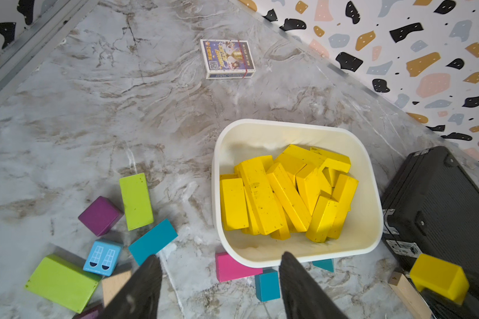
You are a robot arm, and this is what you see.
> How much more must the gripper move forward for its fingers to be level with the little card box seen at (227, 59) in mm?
Approximately 284mm
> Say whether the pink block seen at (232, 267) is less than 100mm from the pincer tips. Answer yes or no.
No
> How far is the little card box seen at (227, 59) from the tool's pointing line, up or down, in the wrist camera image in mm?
71mm up
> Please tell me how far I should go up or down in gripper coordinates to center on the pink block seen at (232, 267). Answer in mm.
145mm down
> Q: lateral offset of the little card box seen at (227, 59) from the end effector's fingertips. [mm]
11mm to the right
